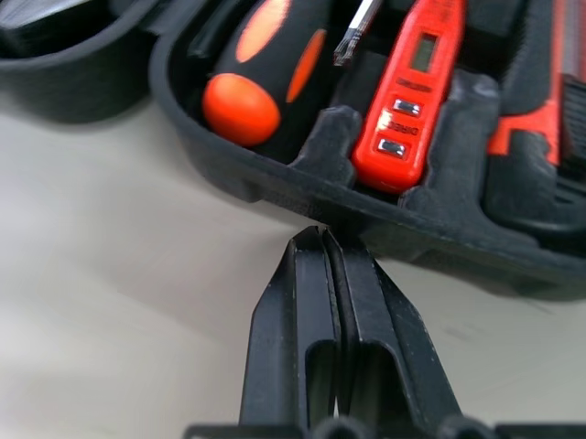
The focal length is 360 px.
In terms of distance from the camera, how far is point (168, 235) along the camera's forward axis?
10.0cm

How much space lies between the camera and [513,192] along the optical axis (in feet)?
0.295

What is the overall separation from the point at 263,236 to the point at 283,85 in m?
0.041

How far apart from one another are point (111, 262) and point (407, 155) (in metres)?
0.083

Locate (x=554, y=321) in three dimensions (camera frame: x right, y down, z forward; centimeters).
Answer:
(7.2, 2.7, 9.9)

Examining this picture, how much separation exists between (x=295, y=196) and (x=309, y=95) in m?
0.037

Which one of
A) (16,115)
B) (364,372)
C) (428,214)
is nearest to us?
(364,372)

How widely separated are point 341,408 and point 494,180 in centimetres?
6.8

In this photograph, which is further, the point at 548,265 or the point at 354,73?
the point at 354,73

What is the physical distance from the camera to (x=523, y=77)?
103 mm

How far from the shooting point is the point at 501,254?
0.076 metres

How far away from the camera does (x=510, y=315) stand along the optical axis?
0.099 m

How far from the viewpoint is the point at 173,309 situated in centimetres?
9.2

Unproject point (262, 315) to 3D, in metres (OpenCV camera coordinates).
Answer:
(-0.005, 0.016, 0.063)

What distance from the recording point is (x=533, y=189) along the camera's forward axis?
8.9cm

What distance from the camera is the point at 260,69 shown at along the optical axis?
0.303ft

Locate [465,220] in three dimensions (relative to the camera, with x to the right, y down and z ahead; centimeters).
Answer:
(4.1, 0.0, 8.5)

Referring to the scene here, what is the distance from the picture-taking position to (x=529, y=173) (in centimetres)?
9.1

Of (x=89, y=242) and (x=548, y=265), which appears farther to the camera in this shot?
(x=89, y=242)

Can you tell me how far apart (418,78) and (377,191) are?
3.4 centimetres

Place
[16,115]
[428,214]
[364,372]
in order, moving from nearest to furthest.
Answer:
1. [364,372]
2. [428,214]
3. [16,115]

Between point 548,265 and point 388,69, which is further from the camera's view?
point 388,69
